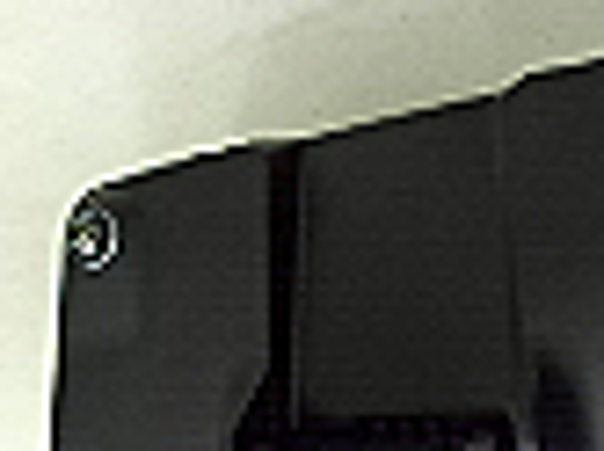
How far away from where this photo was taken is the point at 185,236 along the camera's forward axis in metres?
0.567

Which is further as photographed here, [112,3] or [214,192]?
[112,3]

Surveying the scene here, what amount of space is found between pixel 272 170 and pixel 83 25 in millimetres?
644

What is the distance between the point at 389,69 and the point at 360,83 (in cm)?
4.0

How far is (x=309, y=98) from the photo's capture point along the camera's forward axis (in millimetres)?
848

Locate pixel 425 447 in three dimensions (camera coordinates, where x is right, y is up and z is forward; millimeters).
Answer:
(71, -128, 367)

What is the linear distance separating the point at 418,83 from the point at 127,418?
0.482 meters

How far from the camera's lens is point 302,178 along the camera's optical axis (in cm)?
56.4

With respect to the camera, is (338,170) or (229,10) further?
(229,10)

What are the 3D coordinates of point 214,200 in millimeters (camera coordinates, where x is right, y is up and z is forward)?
(-70, 20, 560)

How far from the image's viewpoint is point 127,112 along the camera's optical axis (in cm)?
99.6

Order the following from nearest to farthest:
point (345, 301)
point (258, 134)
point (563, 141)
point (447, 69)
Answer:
point (563, 141), point (345, 301), point (447, 69), point (258, 134)

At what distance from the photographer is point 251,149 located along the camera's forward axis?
0.558 m

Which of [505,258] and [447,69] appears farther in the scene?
[447,69]

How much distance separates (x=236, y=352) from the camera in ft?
1.684

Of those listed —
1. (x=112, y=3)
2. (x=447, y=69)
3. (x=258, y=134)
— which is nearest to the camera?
(x=447, y=69)

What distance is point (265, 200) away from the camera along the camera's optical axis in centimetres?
53.4

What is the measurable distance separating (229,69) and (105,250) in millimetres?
397

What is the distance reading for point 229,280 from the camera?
53.3 cm

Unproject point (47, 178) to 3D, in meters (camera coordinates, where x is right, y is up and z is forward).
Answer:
(-0.376, 0.070, 1.062)

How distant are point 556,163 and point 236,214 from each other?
25.6 centimetres

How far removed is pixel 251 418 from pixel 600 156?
304 mm

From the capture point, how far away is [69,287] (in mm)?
624
